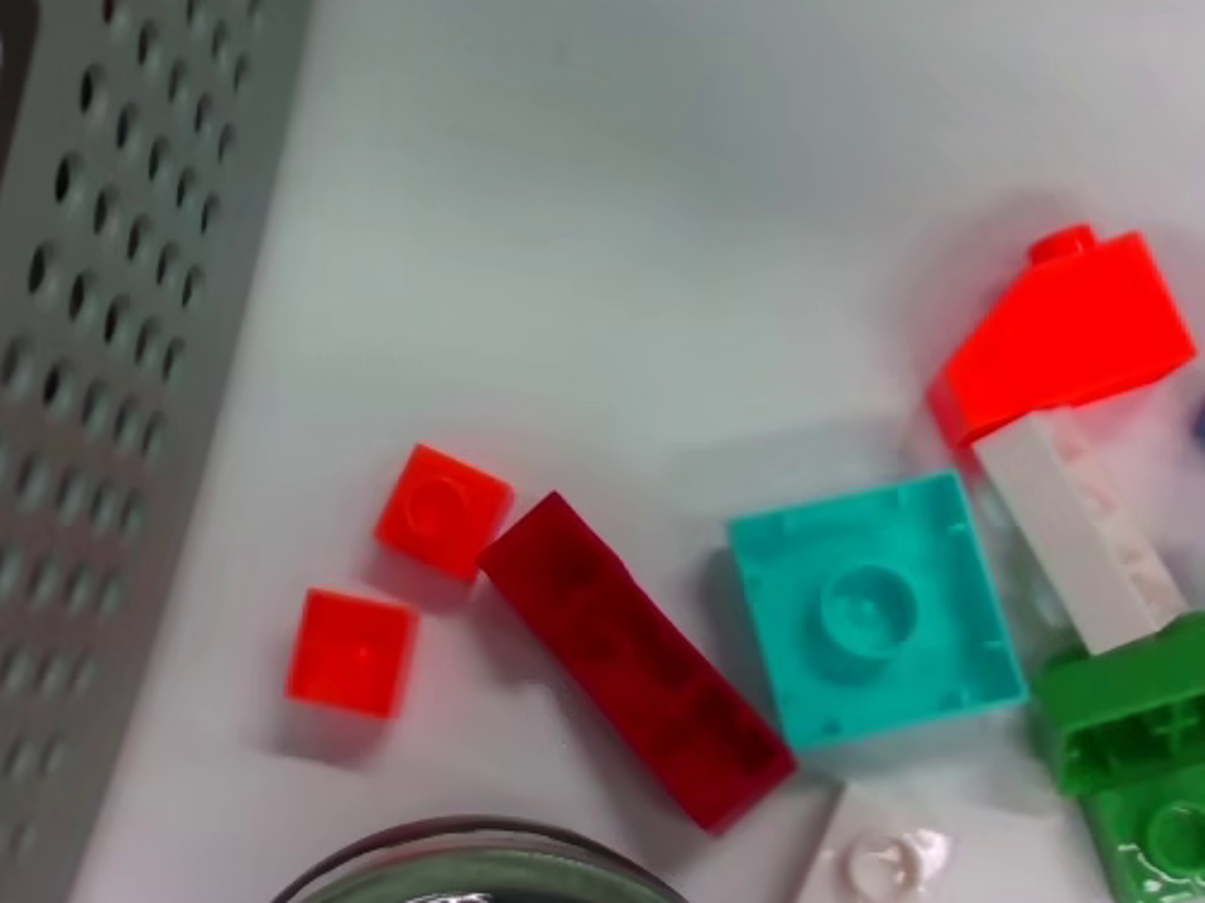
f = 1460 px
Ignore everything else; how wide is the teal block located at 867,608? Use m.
0.031 meters
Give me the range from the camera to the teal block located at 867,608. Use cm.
19.9 centimeters
